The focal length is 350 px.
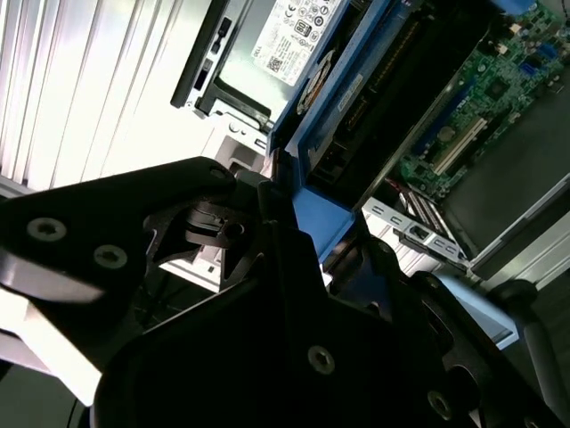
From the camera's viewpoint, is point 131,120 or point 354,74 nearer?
point 354,74

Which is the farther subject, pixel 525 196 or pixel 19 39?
pixel 19 39

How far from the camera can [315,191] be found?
0.134m

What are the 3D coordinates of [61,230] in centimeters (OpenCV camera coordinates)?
(-4.3, 0.4, 6.8)

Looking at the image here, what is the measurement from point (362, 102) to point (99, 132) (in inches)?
18.69

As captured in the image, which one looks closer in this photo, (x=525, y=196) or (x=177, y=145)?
(x=525, y=196)

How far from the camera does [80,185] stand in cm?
7.9

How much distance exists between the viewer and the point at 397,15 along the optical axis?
0.120 m

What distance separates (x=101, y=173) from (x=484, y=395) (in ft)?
1.825

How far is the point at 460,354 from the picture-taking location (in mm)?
103

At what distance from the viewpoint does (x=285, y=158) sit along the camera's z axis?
0.508 feet

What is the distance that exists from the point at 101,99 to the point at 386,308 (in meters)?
0.496

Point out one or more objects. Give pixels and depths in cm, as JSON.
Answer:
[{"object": "disk", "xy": [325, 218], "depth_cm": 13.5}]

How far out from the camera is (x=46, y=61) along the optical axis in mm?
449

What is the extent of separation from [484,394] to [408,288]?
0.033 m

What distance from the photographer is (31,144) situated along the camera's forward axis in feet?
1.673

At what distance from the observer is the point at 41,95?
47.2cm

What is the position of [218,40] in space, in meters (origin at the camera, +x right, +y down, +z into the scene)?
(-0.050, -0.133, 0.271)
